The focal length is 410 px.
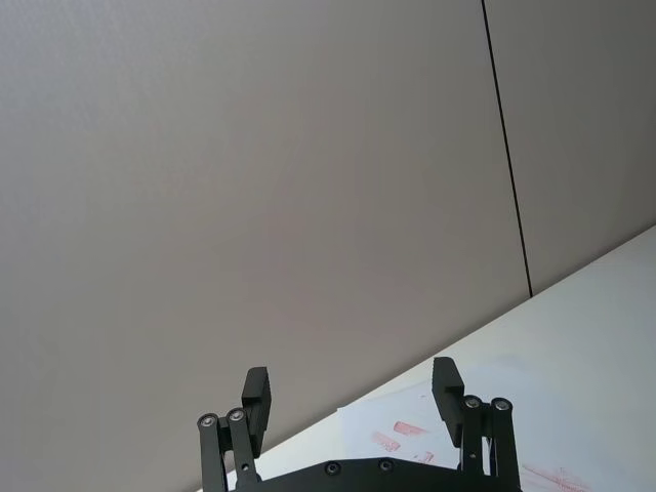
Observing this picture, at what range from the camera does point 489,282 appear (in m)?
0.542

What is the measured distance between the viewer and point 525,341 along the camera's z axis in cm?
41.6

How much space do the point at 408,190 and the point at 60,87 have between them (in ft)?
1.099

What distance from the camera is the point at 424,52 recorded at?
434 millimetres

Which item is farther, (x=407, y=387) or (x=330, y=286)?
(x=330, y=286)

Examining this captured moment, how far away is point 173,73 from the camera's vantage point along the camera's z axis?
0.329m

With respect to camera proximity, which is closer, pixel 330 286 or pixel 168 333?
pixel 168 333

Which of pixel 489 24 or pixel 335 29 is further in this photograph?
pixel 489 24

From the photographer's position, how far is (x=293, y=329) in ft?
1.388

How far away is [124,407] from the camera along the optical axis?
36.1cm

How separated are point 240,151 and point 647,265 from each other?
490mm

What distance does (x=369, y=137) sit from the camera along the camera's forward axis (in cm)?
42.1

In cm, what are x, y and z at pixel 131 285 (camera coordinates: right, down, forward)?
(-16.8, 3.2, 34.5)

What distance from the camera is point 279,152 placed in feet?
1.249

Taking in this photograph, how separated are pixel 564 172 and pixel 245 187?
1.529 ft

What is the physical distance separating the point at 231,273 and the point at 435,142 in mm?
270

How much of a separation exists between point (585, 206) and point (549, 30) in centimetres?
26.2

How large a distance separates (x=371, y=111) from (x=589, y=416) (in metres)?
0.337

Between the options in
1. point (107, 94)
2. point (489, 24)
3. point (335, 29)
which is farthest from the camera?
point (489, 24)

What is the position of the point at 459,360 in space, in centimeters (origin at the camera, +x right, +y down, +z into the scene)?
(13.6, 11.5, 41.2)

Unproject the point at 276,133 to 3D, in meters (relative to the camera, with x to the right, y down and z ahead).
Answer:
(-0.047, -0.106, 0.376)

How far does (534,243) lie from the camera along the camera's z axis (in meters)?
0.571

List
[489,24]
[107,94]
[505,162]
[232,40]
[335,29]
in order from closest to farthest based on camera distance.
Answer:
[107,94] → [232,40] → [335,29] → [489,24] → [505,162]
